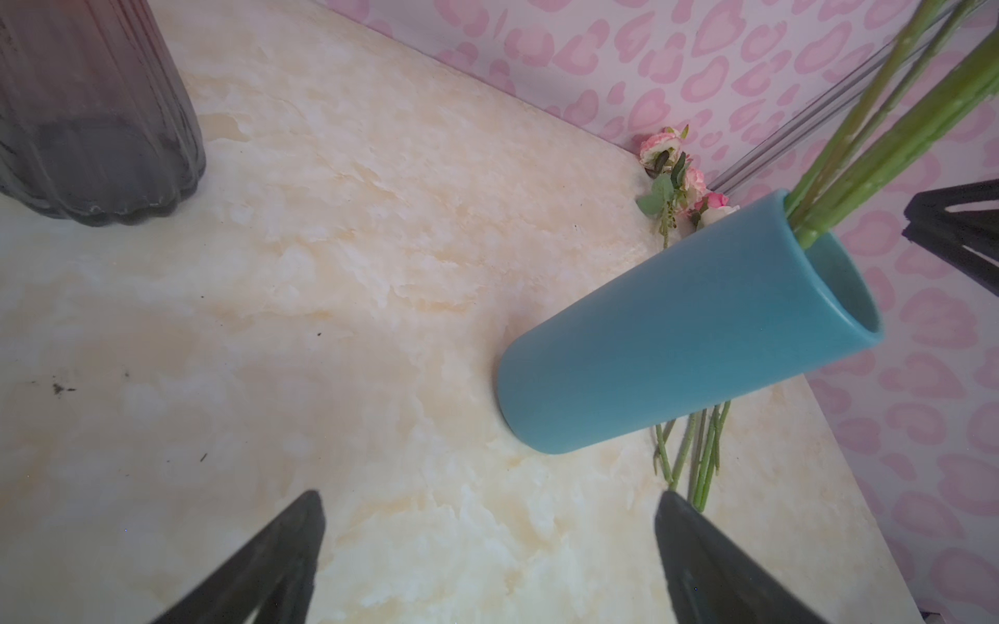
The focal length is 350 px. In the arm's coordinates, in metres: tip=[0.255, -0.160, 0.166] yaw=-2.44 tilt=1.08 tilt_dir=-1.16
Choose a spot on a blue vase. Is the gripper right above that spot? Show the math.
Blue vase: at (737, 310)
Where the gripper would land: (359, 528)
Gap right in the image ~ 0.105 m
Gap up in the image ~ 0.071 m
Image right, in the arm's axes = (cos(yaw), sin(yaw)) = (cos(-2.44), sin(-2.44)) = (-0.764, -0.645)
Image up, in the arm's axes = (-sin(yaw), cos(yaw)) = (0.645, -0.764)
Move = gap right * image right + gap up * image up = 0.105 * (-0.764, -0.645) + 0.071 * (0.645, -0.764) = (-0.034, -0.122) m
Target = tip + move = (0.255, -0.160) + (-0.034, -0.122) = (0.221, -0.282) m
Distance to move = sqrt((-0.034)**2 + (-0.122)**2) = 0.127 m
Lined up (within 0.02 m)? 0.127 >= 0.02, so no
